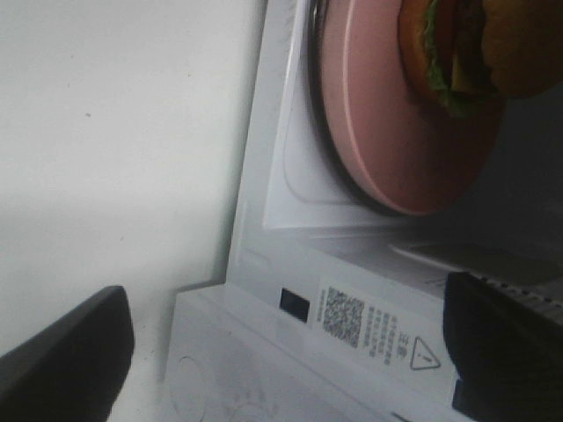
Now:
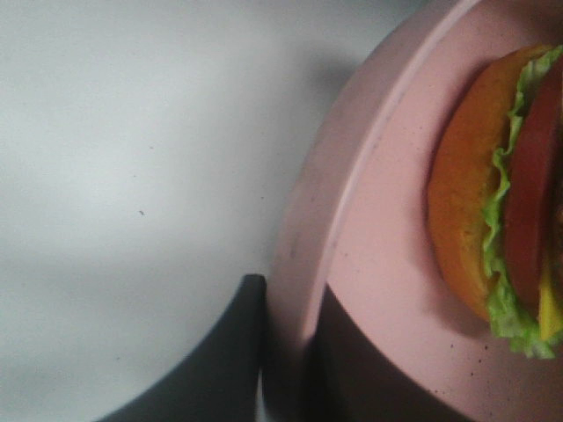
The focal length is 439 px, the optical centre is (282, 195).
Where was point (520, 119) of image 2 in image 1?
out of view
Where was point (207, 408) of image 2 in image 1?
on the gripper
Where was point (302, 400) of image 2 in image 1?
moved
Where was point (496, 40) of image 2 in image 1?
out of view
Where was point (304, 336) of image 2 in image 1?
moved
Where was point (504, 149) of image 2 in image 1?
out of view
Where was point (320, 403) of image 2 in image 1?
on the gripper
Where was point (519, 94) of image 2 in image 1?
out of view
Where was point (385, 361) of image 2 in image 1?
on the gripper
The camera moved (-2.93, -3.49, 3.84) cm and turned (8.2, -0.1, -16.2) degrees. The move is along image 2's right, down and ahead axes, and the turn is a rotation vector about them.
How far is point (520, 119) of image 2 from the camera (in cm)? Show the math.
Match in image 1: out of view, so can't triangulate
Estimated depth ≈ 13.6 cm
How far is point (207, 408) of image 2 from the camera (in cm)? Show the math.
Match in image 1: it moves with the camera, so can't triangulate
Estimated depth ≈ 6.0 cm
